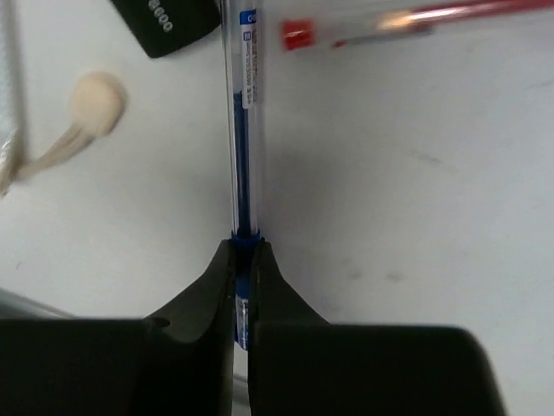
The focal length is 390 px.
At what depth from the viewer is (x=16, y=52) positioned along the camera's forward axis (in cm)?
11.7

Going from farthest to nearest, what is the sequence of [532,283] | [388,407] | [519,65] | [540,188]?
[532,283]
[540,188]
[519,65]
[388,407]

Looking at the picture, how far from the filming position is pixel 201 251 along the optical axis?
0.527ft

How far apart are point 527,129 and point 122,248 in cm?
15.4

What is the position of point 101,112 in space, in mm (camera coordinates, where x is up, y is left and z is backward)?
(31, 57, -125)

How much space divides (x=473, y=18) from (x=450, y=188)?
0.052 metres

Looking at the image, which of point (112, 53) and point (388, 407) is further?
point (112, 53)

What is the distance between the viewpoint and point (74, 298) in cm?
19.1

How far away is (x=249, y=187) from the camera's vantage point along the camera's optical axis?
127 mm

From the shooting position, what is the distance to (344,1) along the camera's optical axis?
100 millimetres

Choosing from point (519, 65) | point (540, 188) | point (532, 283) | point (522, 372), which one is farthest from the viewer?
point (522, 372)

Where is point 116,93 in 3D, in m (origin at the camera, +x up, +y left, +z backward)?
(0.036, 0.051, -0.121)

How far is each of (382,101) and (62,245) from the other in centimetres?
14.5

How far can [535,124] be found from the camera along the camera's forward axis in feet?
0.372

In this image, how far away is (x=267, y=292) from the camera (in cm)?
9.3

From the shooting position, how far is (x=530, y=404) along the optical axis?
19.6cm

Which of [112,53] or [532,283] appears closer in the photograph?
[112,53]

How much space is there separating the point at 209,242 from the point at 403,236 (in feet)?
0.244

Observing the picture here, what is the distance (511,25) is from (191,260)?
13.4 cm

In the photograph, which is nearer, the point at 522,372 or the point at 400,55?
the point at 400,55

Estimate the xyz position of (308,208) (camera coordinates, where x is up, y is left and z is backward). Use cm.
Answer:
(0.0, -1.1, -14.1)

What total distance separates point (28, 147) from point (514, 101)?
159 mm

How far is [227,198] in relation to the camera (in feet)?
0.466
